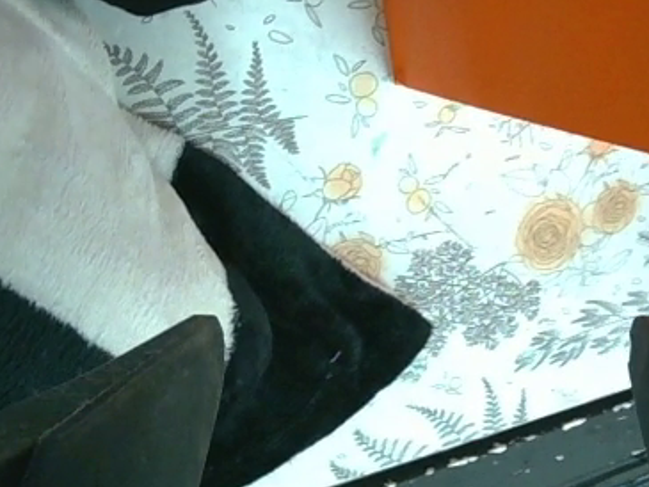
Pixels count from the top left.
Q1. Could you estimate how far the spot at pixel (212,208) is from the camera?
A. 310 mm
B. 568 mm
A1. A

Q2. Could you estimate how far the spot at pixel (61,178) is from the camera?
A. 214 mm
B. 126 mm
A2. A

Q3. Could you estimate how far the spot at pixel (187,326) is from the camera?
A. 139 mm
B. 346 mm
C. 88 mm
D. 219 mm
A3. A

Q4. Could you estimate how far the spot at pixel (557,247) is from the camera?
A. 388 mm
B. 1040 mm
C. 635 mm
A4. A

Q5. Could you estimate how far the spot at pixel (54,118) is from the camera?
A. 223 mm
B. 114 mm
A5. A

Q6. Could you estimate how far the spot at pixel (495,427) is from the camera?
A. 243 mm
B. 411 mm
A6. B

